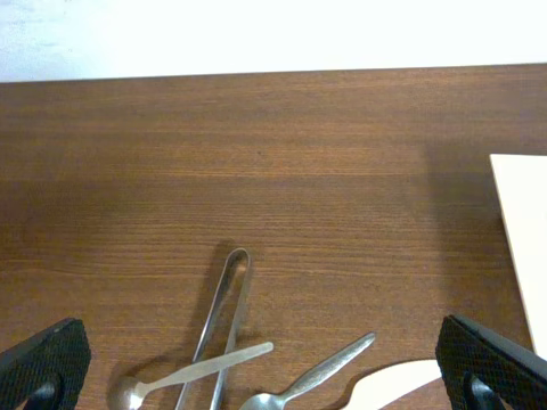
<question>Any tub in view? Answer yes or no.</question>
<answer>No.</answer>
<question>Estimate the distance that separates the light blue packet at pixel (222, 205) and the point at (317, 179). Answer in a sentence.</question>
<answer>This image doesn't seem to have a light blue packet in it.</answer>
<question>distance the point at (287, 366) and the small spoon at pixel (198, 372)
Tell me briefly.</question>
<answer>Best guess: 7.0 cm.</answer>
